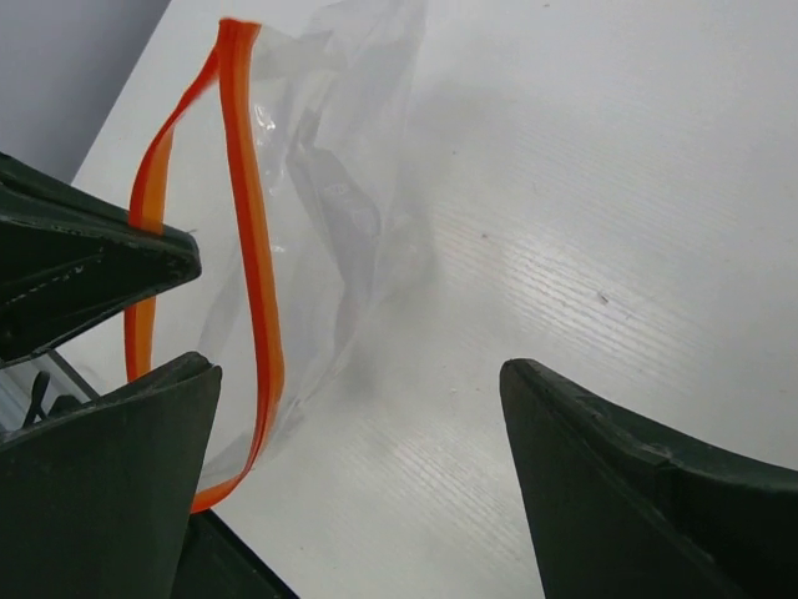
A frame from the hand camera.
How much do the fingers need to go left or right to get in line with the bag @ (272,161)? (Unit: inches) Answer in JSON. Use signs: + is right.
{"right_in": -3.0}
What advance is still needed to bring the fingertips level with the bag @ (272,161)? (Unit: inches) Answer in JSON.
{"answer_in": 11.7}
